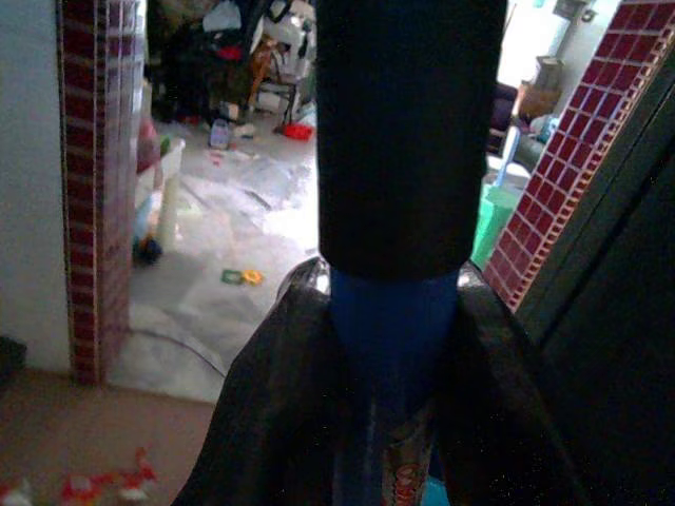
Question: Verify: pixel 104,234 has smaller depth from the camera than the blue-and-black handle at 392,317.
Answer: No

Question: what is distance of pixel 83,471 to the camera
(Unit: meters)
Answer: 0.837

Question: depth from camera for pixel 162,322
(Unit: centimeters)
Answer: 123.0

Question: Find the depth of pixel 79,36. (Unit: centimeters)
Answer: 64.7

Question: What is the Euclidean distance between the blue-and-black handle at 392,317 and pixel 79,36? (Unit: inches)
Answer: 30.6

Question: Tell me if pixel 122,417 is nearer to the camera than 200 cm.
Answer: Yes

